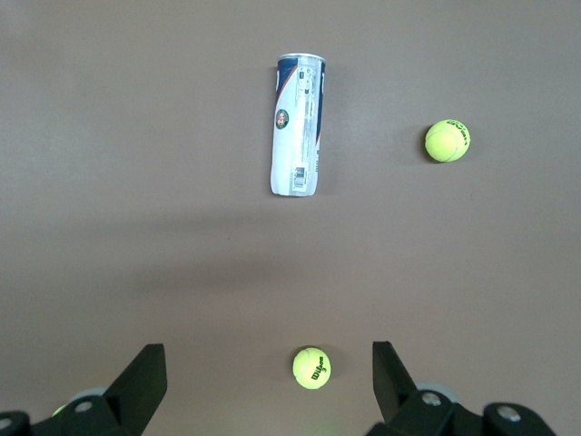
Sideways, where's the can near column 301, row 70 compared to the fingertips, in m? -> Right by 0.028 metres.
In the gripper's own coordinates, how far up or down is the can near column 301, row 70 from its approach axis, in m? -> Up by 0.234 metres.
